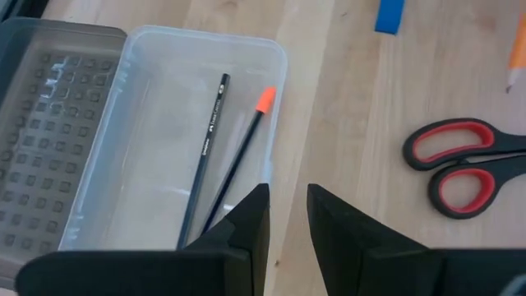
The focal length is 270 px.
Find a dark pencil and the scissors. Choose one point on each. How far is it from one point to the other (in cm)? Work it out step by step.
Dark pencil: pixel (225, 79), depth ≈ 23.2 cm
Scissors: pixel (496, 171), depth ≈ 19.5 cm
Offset across the image ≈ 22.0 cm
Depth offset = 23.2 - 19.5 = 3.7 cm
Straight-line distance = √(offset across the image² + depth offset²) = √(22.0² + 3.7²) = 22.3 cm
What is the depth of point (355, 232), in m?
0.066
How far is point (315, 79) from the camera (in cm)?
23.5
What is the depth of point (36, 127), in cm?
23.9
